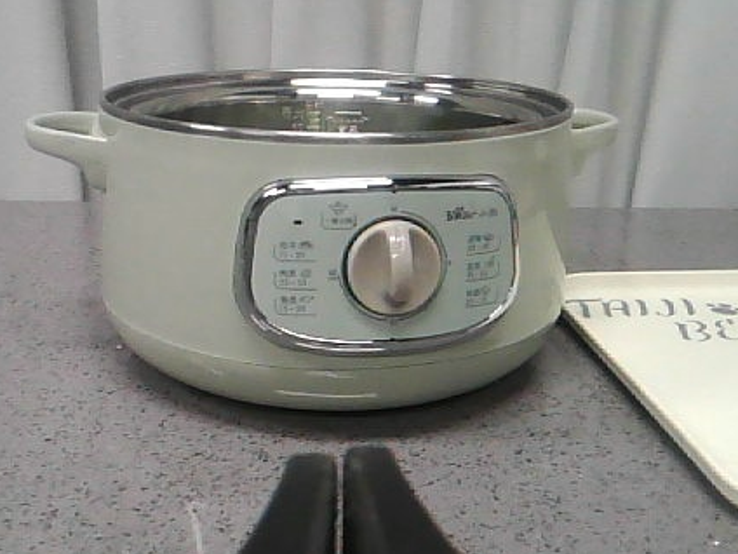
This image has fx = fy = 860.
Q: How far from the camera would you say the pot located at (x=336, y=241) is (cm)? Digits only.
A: 34.1
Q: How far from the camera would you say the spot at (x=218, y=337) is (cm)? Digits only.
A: 36.6
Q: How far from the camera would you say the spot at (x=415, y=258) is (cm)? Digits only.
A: 34.5
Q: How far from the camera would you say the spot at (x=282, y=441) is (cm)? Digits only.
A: 37.9
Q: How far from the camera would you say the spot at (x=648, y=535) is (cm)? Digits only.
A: 32.7
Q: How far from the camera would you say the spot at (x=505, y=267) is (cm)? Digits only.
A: 37.1
